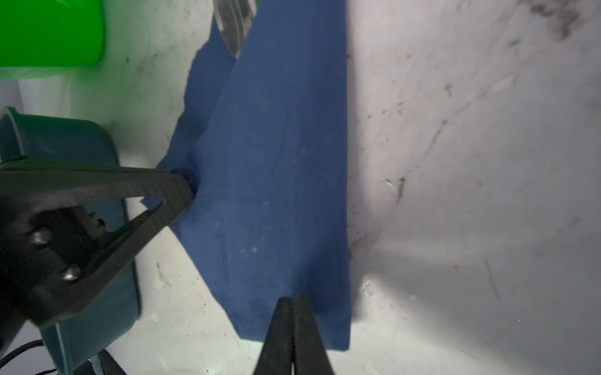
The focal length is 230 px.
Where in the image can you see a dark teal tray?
(67, 141)

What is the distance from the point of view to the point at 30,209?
0.091 m

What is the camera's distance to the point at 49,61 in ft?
0.606

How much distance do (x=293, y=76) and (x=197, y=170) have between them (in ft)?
0.259

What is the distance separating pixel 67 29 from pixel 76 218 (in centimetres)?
17.0

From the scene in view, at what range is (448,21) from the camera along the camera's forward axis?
7.8cm

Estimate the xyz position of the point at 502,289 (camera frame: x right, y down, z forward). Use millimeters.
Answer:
(68, 32, 85)

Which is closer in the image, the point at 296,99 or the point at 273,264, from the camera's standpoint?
the point at 296,99

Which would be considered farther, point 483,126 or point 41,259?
point 41,259

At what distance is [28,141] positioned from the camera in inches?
6.82

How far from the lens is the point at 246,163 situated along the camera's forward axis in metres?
0.116

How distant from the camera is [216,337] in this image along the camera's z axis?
0.188 metres

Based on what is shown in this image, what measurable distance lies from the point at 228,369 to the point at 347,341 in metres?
0.123

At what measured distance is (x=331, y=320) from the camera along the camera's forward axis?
11.1 centimetres

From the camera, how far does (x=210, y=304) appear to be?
18.4 cm

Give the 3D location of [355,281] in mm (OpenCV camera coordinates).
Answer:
(25, 41, 114)

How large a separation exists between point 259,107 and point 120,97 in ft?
0.607

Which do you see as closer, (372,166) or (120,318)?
(372,166)
